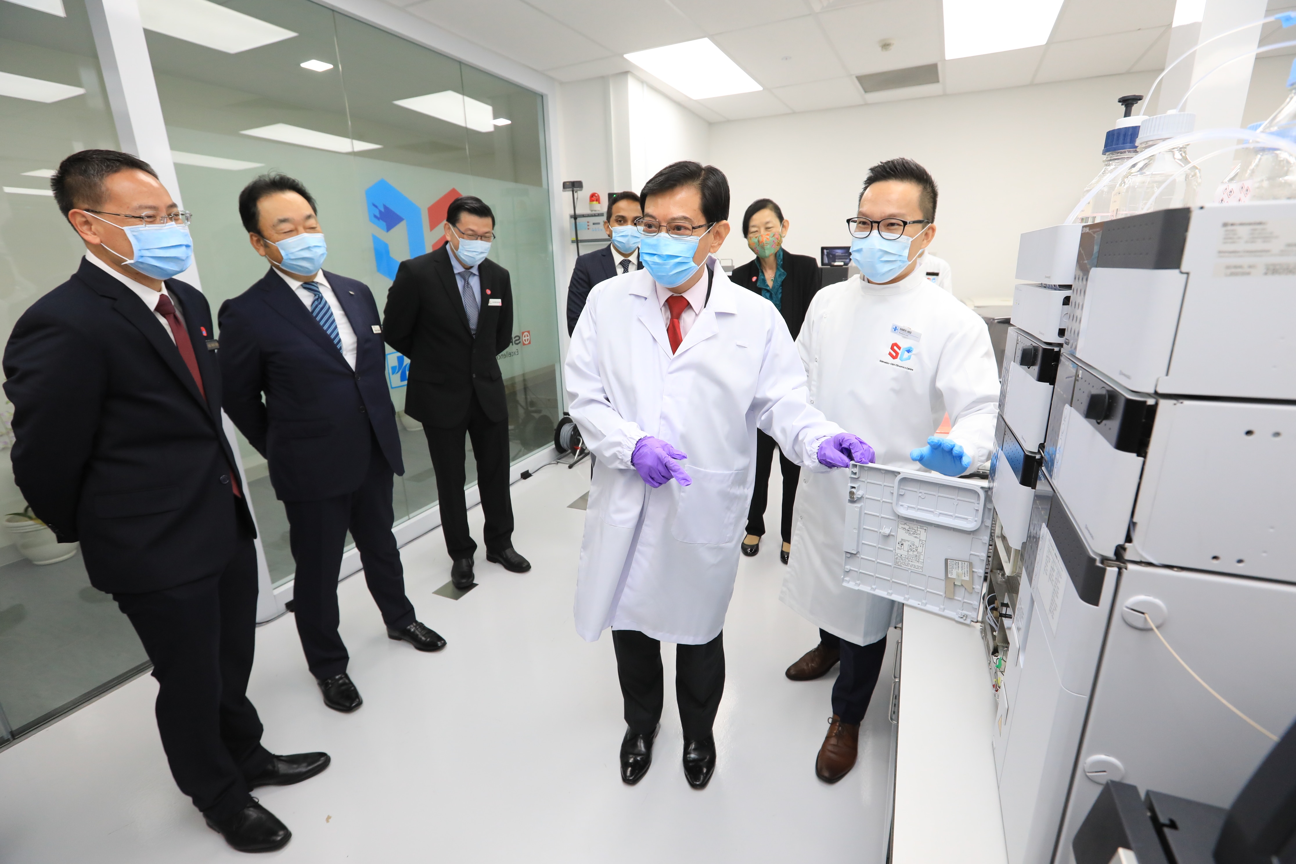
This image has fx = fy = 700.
<question>Say whether the clear glass bottle at pixel column 1159, row 170 is located less than 0.8 meters from the camera that shot this. True or false?</question>
<answer>false</answer>
<question>Give the depth of the black leather dress shoe at pixel column 253, row 829 relative to the camera. Tell me briefly.</question>
<answer>1.5 meters, roughly.</answer>
<question>Now find how far the black leather dress shoe at pixel column 253, row 829 is from the clear glass bottle at pixel column 1159, row 170. Tell me briefly.</question>
<answer>I'd say 2.3 meters.</answer>
